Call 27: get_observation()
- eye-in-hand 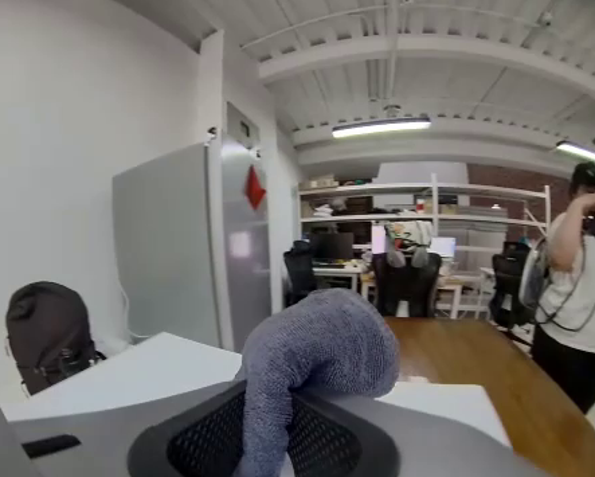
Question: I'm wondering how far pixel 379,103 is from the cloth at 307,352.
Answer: ~3.37 m

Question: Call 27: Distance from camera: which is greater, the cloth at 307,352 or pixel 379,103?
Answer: Pixel 379,103

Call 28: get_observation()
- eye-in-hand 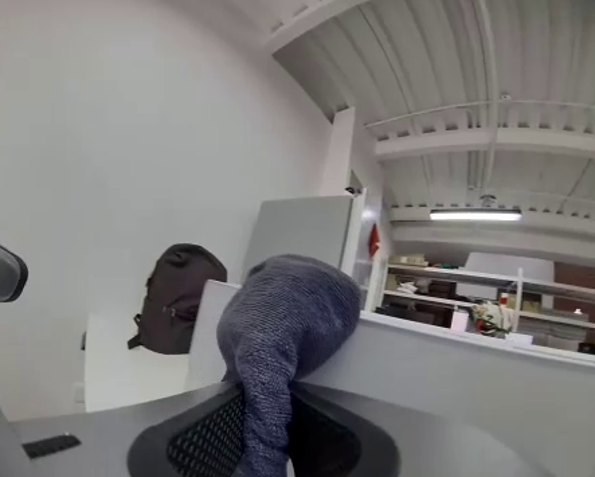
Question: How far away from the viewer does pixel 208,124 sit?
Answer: ~0.96 m

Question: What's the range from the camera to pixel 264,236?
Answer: ~1.03 m

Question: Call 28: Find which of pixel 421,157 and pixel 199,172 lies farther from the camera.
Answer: Pixel 421,157

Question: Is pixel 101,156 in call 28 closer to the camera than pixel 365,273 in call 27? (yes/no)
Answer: Yes

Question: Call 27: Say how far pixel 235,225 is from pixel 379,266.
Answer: ~1.27 m

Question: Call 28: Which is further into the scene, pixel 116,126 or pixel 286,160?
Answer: Pixel 286,160

